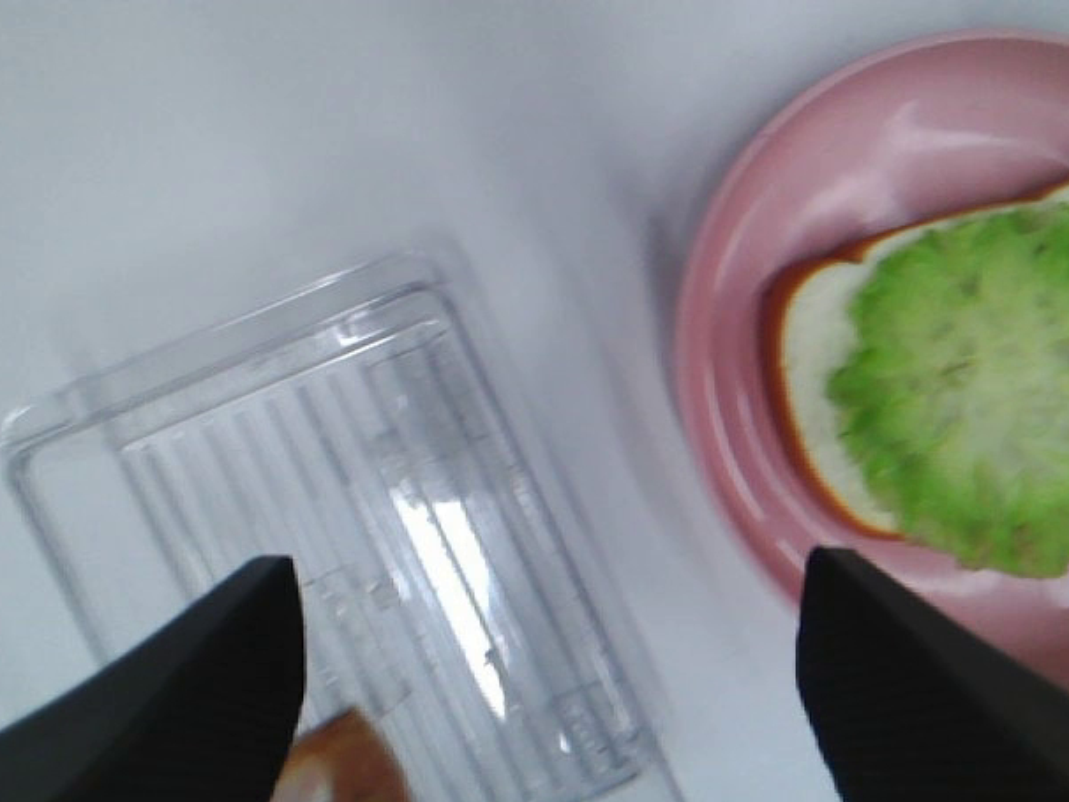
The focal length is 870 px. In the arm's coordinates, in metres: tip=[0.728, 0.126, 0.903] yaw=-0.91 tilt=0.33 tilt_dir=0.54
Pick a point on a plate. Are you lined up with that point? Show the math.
Plate: pixel (937, 124)
Where the gripper would land: (516, 457)
Offset right in the image ≈ 0.137 m
Offset up in the image ≈ 0.115 m
Image right, in the arm's axes = (cos(yaw), sin(yaw)) = (cos(-0.91), sin(-0.91)) = (0.614, -0.790)
Image up, in the arm's axes = (-sin(yaw), cos(yaw)) = (0.790, 0.614)
Move = offset right · image right + offset up · image up = 0.137 · (0.614, -0.790) + 0.115 · (0.790, 0.614) = (0.175, -0.038) m
New position = tip + move = (0.728, 0.126) + (0.175, -0.038) = (0.903, 0.088) m
Length of the move = √(0.175² + (-0.038)²) = 0.179 m
Lined up (within 0.02 m)? 0.179 ≥ 0.02, so no
